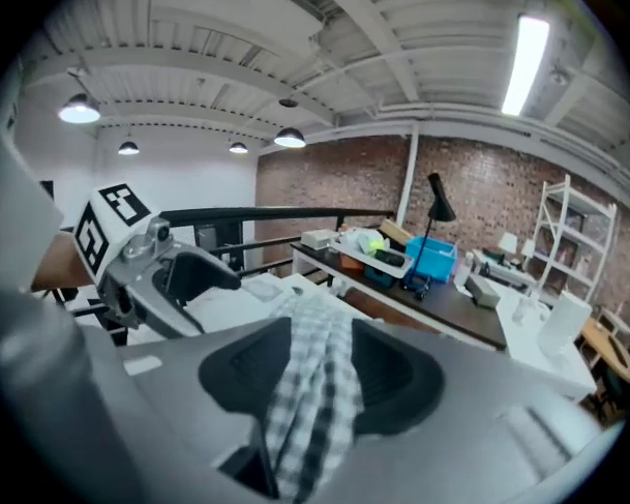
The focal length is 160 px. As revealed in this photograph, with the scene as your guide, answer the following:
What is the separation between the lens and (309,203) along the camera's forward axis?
13.187 ft

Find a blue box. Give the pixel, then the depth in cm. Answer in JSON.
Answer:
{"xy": [430, 261], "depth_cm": 74.9}

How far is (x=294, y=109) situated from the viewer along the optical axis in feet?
9.044

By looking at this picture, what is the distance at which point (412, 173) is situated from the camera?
2072 mm

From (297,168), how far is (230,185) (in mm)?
2953

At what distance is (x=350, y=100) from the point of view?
217.0 centimetres

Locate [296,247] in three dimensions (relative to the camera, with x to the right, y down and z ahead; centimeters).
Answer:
(-12.2, -2.7, 101.2)

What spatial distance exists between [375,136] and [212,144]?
5.200m

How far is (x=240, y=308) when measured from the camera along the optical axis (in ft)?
1.411

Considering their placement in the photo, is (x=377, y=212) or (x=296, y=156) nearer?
(x=377, y=212)

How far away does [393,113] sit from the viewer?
1.785 m

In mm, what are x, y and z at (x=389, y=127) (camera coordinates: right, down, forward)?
(1348, -2244, 2180)

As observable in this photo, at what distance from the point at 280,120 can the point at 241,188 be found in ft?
10.338

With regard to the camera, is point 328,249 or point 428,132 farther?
point 428,132

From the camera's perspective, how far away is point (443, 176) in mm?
1841

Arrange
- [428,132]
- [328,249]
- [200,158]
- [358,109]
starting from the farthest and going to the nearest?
[200,158], [358,109], [428,132], [328,249]

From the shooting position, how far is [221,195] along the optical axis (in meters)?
5.153

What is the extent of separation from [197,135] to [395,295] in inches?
257.91
